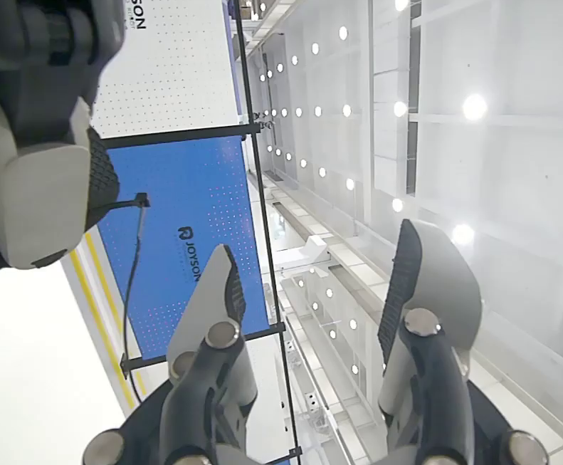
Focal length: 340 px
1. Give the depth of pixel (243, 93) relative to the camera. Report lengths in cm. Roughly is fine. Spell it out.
One hundred forty-eight centimetres.
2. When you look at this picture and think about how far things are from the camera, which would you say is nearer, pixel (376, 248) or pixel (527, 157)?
Pixel (527, 157).
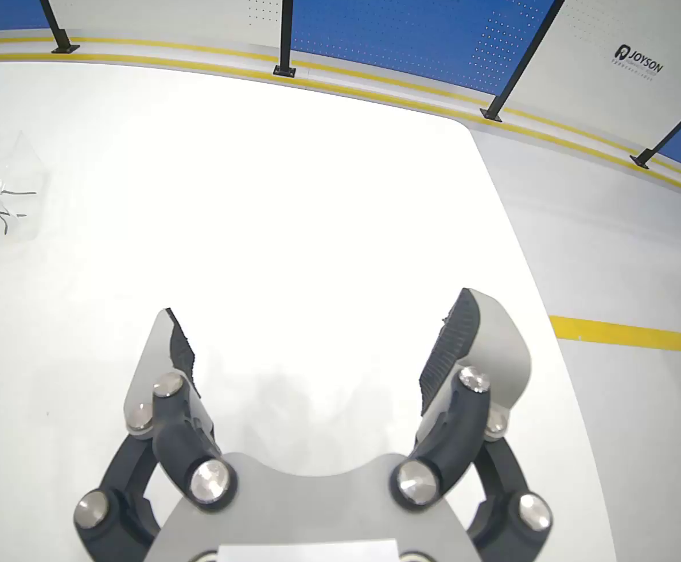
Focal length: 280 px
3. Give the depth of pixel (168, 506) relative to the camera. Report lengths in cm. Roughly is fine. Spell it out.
Twelve centimetres.
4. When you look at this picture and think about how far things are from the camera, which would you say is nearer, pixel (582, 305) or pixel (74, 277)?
Pixel (74, 277).
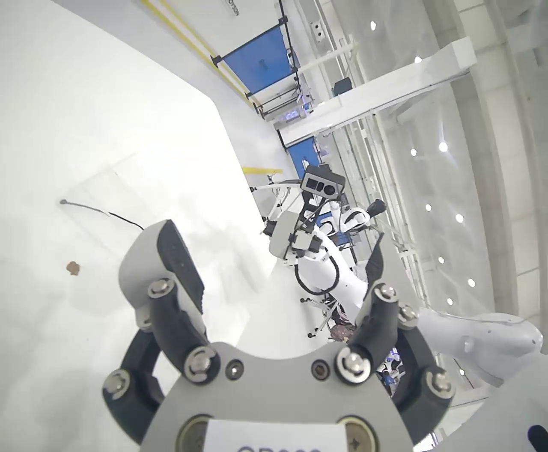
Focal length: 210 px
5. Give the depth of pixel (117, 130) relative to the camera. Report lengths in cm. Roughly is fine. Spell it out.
Twenty-eight centimetres.
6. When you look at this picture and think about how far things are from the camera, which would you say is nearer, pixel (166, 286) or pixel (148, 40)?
Pixel (166, 286).
